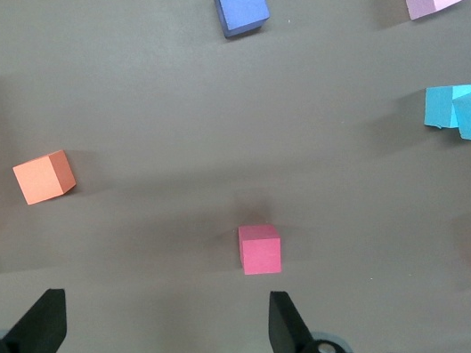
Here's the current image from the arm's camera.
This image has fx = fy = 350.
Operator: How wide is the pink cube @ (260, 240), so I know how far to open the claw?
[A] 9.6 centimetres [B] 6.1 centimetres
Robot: [B] 6.1 centimetres
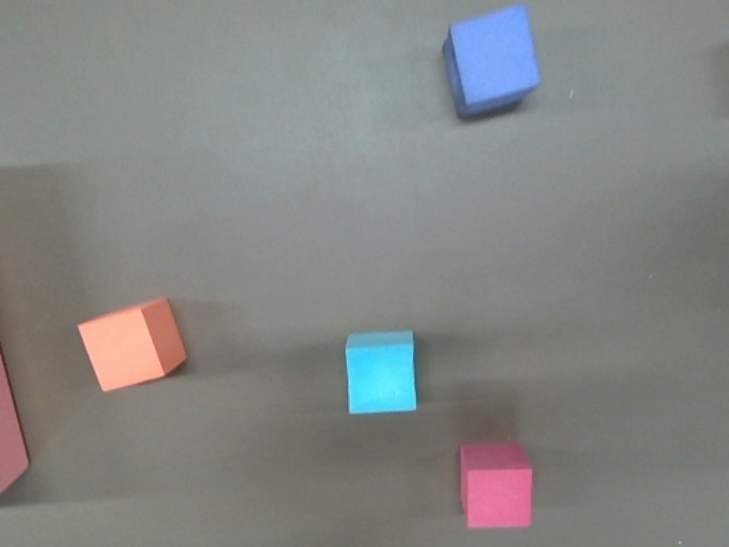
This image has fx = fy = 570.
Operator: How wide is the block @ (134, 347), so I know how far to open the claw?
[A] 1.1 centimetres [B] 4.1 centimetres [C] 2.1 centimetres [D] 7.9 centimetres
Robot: [D] 7.9 centimetres
